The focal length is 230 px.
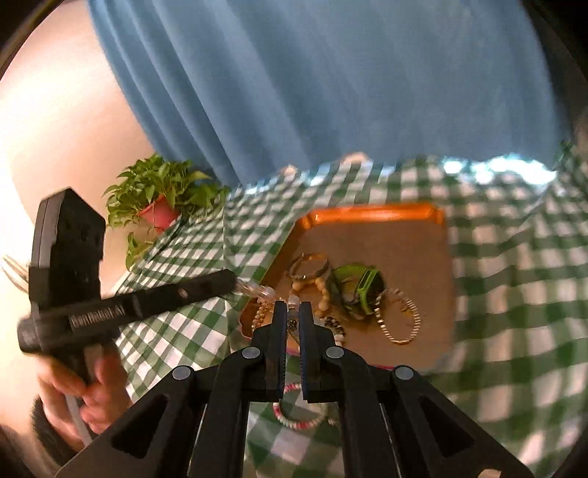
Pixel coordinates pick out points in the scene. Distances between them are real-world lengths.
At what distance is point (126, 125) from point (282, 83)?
70.7 centimetres

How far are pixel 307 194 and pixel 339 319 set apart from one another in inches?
13.28

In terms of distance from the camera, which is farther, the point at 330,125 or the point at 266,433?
the point at 330,125

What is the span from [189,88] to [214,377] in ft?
2.421

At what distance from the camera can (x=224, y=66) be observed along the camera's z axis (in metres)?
0.437

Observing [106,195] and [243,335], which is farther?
[106,195]

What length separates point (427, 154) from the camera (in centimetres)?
36.7

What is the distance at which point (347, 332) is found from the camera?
0.220 metres

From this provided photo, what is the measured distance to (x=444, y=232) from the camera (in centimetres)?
25.8

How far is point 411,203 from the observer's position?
0.310 metres

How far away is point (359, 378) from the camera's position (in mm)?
65

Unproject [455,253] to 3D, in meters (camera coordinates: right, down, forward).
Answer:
(0.200, 0.005, 0.227)

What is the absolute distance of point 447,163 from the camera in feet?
1.150

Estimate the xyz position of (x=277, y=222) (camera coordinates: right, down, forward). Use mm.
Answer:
(-31, -56, 455)

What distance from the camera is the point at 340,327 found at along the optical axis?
8.86 inches

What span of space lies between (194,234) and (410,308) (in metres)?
0.581

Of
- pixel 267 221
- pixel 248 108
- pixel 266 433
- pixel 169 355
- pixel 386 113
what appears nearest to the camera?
pixel 266 433

